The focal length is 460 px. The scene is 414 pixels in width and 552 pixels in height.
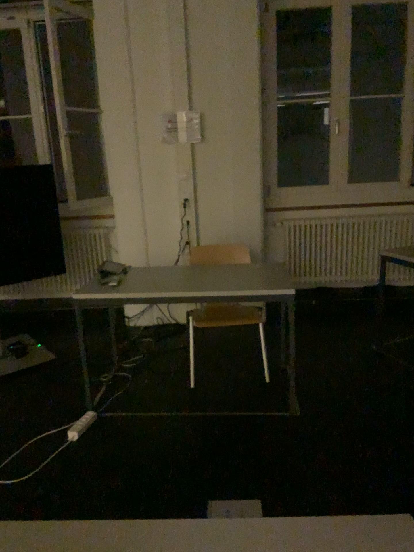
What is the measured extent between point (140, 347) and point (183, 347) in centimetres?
34

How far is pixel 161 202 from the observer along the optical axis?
3.76 m

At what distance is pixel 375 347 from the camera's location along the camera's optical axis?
10.8 ft

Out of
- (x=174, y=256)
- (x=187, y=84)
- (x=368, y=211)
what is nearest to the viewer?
(x=187, y=84)

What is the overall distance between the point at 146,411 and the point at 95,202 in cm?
224

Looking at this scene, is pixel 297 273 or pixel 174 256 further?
pixel 297 273

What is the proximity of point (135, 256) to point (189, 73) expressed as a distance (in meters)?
1.49

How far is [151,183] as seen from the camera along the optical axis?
12.2ft

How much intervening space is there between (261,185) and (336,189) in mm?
872

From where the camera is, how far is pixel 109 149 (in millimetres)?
3639

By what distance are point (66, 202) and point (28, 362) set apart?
1604mm

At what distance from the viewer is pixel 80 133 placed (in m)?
4.12

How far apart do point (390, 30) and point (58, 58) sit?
284cm

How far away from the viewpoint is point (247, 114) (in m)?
3.53

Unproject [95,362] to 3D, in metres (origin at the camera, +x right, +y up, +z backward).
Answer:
(-0.80, -0.66, -3.32)

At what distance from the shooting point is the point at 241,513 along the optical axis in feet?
6.07

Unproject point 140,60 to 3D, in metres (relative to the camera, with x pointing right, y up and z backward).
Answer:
(-0.50, 1.58, -3.48)

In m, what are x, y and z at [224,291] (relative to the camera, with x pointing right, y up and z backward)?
(0.10, -0.11, -2.51)

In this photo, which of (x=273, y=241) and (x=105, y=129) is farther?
(x=273, y=241)

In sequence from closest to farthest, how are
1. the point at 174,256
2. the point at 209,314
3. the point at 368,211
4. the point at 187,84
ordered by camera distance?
the point at 209,314 → the point at 187,84 → the point at 174,256 → the point at 368,211

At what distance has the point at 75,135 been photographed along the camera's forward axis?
4.14 m

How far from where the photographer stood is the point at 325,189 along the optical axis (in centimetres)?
418
